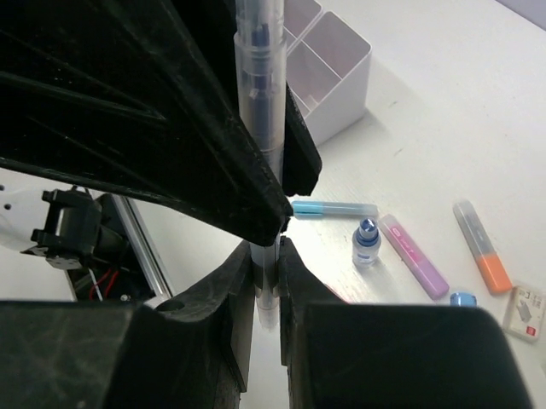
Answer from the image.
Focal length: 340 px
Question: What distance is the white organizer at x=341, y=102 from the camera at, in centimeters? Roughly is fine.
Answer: 45 cm

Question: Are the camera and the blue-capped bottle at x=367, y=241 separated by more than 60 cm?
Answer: No

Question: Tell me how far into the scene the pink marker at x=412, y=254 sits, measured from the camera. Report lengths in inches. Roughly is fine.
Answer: 16 in

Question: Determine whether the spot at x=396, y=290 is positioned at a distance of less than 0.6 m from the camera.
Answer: Yes

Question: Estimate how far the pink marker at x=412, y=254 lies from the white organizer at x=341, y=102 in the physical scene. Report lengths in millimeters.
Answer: 220 mm

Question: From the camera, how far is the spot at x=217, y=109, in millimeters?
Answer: 64 mm

